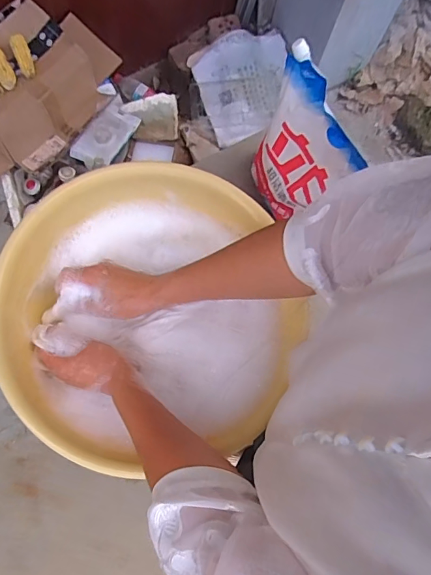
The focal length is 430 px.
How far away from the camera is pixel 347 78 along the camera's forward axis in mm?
1955

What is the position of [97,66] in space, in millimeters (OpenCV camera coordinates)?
(-354, -628, 1363)

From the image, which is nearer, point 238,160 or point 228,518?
point 228,518

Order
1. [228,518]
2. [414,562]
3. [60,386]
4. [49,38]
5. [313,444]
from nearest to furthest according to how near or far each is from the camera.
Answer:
[414,562], [313,444], [228,518], [60,386], [49,38]

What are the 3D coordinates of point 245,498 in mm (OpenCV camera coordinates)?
(27, 190, 363)

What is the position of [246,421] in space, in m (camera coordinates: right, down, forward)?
(0.037, 0.162, 0.500)

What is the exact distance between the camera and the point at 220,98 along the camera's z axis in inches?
69.08

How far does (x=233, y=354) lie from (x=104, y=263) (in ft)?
0.658

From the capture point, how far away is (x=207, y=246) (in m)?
0.591

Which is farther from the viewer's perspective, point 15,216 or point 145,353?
point 15,216

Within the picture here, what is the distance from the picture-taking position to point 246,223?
0.586 metres

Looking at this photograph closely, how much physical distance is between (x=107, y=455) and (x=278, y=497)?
256 millimetres

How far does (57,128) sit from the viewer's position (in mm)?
1325

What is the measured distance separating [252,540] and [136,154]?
119.4cm

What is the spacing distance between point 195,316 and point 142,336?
0.255ft

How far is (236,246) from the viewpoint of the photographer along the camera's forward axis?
0.507 m

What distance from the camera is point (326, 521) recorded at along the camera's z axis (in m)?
0.235

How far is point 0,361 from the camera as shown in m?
0.498

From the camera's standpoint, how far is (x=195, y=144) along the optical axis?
1400mm

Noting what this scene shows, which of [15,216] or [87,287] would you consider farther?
[15,216]

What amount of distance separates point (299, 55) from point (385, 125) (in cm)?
119.4

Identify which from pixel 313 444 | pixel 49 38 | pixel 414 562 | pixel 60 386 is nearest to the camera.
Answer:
pixel 414 562

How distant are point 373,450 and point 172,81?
1.762 metres
